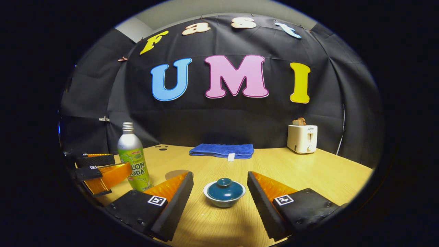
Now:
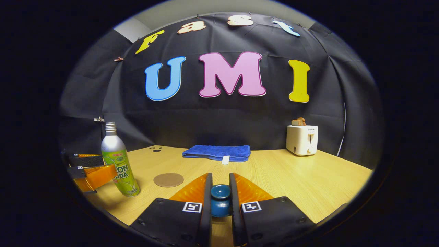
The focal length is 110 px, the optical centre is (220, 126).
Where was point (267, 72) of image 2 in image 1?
[269, 74]
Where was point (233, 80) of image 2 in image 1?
[237, 81]
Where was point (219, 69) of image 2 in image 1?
[224, 71]
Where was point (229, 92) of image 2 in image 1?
[234, 93]
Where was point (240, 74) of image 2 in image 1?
[245, 77]
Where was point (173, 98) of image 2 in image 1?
[179, 98]
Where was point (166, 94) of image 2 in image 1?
[173, 95]
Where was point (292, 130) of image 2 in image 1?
[293, 130]
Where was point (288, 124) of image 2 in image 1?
[289, 123]
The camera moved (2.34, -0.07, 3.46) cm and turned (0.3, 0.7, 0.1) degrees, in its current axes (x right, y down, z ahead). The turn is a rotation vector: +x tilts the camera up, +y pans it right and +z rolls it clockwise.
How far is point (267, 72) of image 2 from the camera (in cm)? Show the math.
In image 1: (269, 74)
Lens distortion: too large to triangulate
Depth ≈ 52.3 cm
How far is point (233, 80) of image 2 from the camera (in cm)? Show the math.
In image 1: (237, 81)
Lens distortion: too large to triangulate
Depth ≈ 56.3 cm
